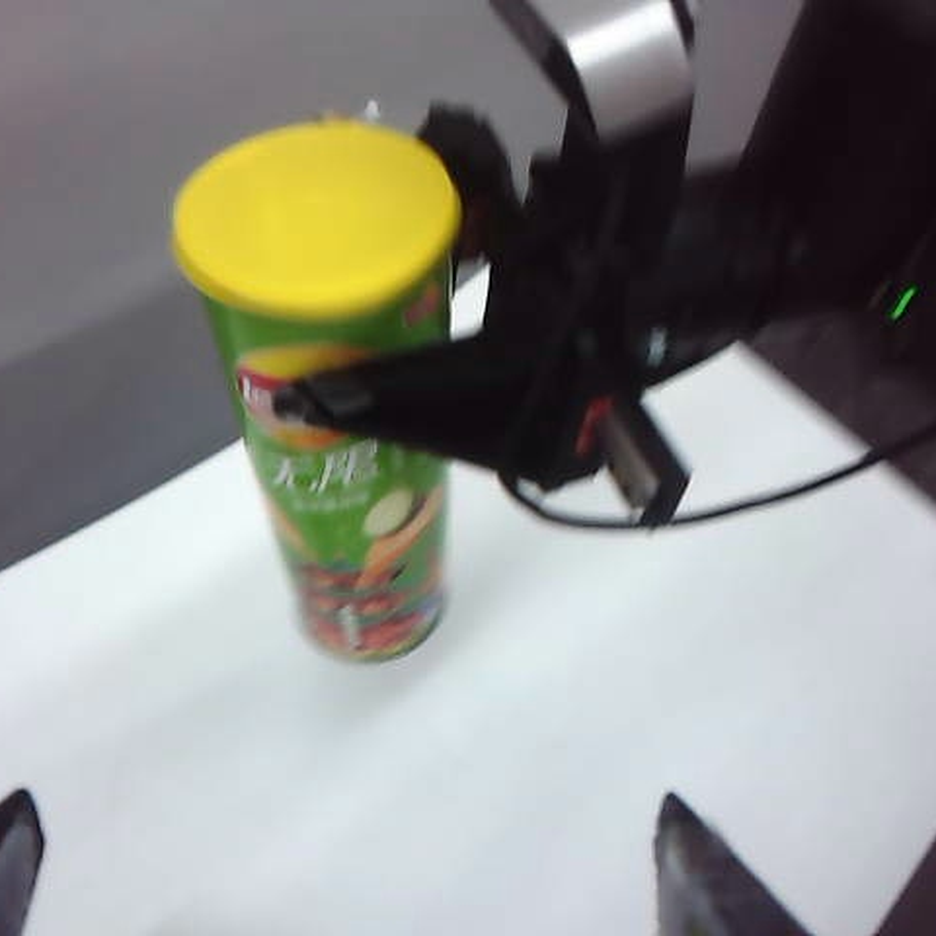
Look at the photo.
[request] what's the side-to-side gap from the fingers to the yellow lid
Tell me briefly.
[reply] Maybe 0.022 meters to the left.
[request] What's the remaining forward stroke to the yellow lid? Tell me briefly.
[reply] 0.159 meters in the pointing direction.
[request] Where is the yellow lid vertically relative to where my hand is pointing, in the wrist camera image? Tell me briefly.
[reply] 0.026 meters up.
